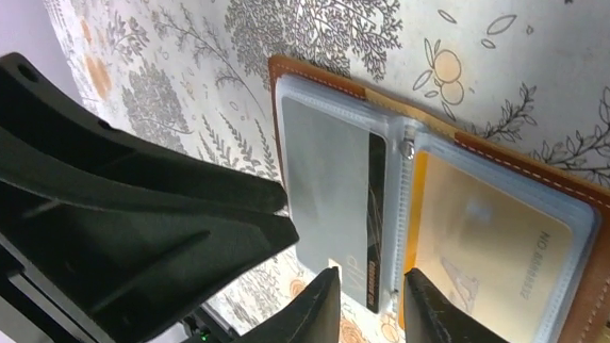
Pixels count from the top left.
Q1. Is the gripper to the left of the brown cover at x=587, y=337 in the image? Yes or no?
A1. Yes.

Q2. whats the distance gripper tips -> the card holder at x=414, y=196
(Unit: cm)
A2. Approx. 3.1cm.

Q3. Checking alignment with the gold card: does the arm go left or right?
A3. Right.

